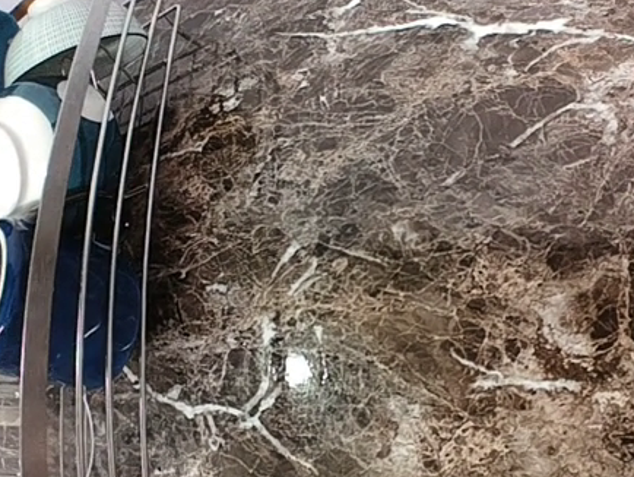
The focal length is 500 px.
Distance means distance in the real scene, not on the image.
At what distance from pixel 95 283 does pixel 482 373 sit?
0.674ft

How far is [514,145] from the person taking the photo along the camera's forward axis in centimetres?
23.3

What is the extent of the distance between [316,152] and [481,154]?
0.096 meters

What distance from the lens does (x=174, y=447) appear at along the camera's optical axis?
0.272 meters

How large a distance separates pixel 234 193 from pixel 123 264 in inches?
3.18

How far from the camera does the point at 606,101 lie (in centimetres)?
21.6

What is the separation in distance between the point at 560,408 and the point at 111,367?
234mm

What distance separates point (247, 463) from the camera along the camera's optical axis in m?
0.247

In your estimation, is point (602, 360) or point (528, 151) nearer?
point (602, 360)

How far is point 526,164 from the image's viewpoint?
0.745ft

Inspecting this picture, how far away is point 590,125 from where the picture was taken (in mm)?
217

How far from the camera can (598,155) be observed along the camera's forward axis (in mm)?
211

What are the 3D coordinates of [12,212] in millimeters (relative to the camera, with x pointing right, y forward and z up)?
(-181, 261, 18)

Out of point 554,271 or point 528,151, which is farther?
point 528,151

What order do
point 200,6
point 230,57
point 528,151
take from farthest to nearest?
point 200,6
point 230,57
point 528,151

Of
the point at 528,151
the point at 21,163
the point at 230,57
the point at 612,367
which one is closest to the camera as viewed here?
the point at 612,367

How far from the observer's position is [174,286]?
30.9 centimetres

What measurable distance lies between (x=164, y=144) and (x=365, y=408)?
0.800 ft

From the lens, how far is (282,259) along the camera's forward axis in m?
0.276

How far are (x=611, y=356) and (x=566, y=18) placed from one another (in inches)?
7.32

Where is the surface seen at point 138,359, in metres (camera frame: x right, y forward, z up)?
(-0.118, 0.307, -0.077)

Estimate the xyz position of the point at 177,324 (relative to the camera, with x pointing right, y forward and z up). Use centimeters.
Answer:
(-8.7, 29.9, -5.2)

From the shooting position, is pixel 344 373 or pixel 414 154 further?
pixel 414 154
